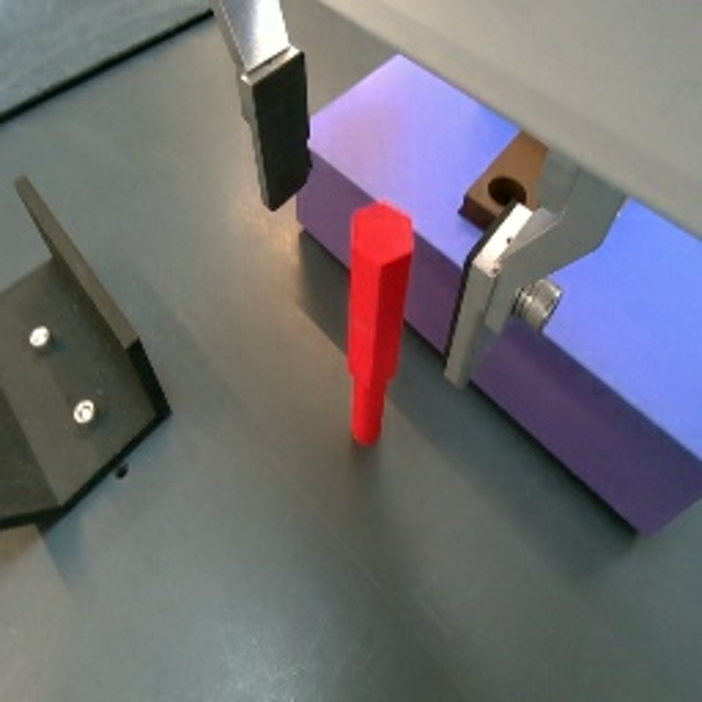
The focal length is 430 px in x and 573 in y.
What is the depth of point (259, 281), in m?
0.263
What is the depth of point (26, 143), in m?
0.322
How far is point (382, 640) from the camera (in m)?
0.175
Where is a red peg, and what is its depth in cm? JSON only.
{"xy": [382, 237], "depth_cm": 13.7}
